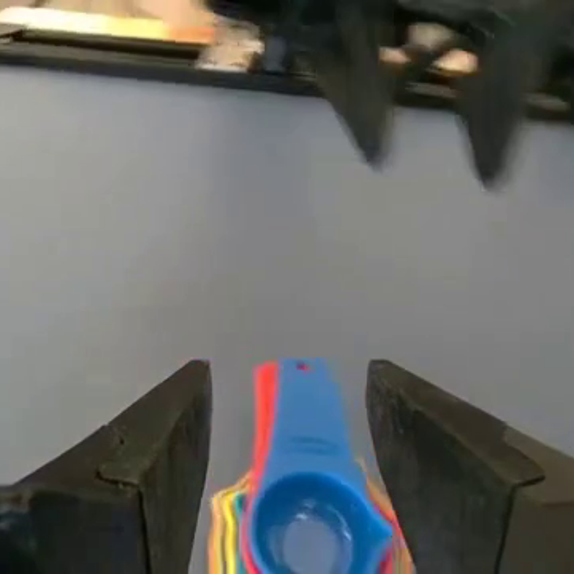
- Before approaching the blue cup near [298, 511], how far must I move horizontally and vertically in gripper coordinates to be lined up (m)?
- Aligning the claw with the blue cup near [298, 511] in the end effector's frame takes 0.014 m right and 0.111 m down.
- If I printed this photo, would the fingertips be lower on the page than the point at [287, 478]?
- No.
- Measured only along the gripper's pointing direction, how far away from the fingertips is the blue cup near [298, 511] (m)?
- 0.082 m more.
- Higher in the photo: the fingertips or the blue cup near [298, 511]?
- In the photo, the fingertips appear higher than the blue cup near [298, 511].
